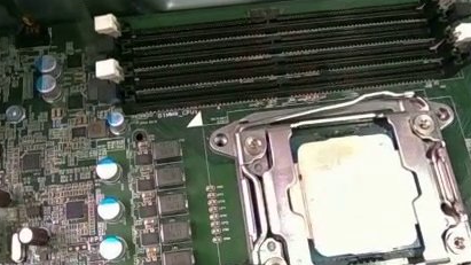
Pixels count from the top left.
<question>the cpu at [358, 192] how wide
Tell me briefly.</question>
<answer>Approximately 4.4 cm.</answer>
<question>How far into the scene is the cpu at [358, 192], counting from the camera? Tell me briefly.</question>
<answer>Its depth is about 17.2 cm.</answer>
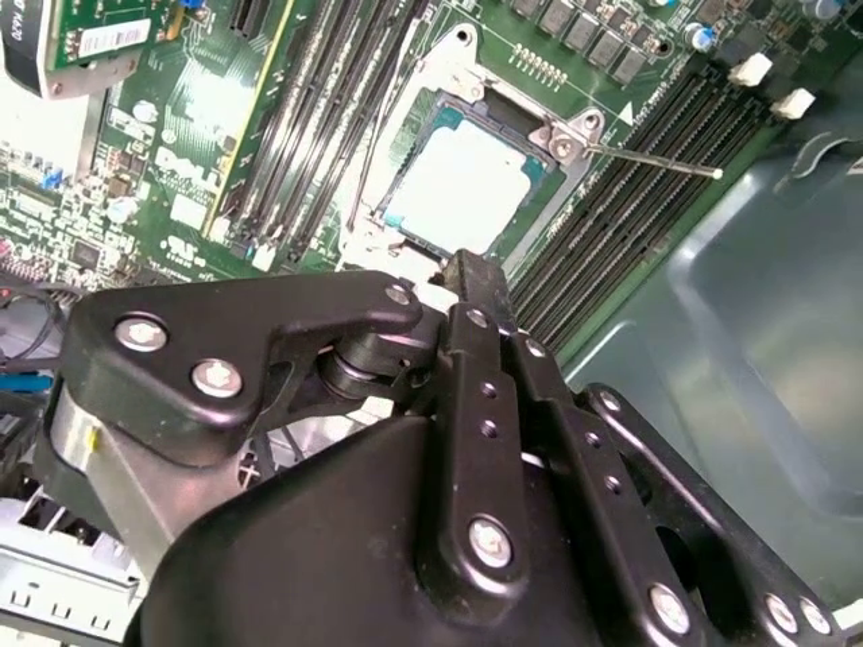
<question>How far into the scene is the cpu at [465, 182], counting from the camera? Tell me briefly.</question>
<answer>Its depth is about 20.7 cm.</answer>
